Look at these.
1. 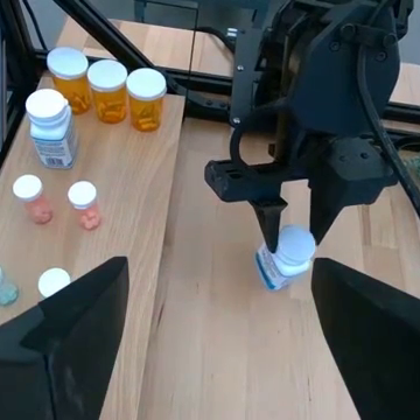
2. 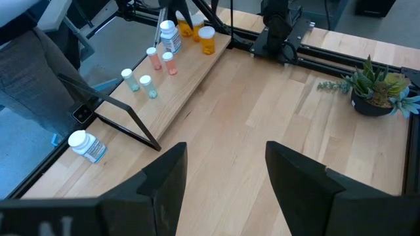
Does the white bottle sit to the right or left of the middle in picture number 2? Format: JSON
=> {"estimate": "left"}
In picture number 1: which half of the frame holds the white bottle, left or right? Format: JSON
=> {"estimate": "right"}
